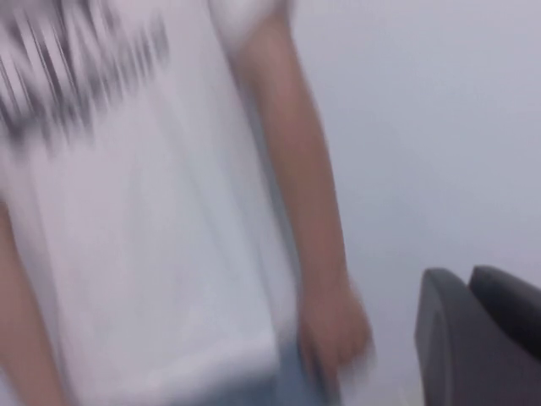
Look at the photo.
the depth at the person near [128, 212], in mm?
567
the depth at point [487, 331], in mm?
87
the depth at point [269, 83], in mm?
584
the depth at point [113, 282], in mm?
580
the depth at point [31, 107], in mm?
547
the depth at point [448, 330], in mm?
90
